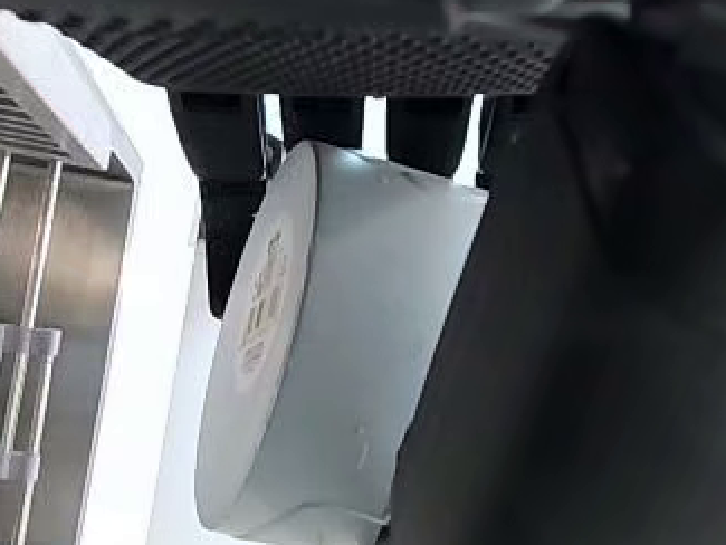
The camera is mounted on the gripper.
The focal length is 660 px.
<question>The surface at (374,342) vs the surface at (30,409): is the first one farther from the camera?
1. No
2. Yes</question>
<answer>1</answer>
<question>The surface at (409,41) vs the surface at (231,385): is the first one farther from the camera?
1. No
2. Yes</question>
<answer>1</answer>
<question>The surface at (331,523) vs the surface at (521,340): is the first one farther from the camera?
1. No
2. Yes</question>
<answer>2</answer>
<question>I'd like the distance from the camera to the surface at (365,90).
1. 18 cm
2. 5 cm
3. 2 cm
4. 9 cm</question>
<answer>4</answer>
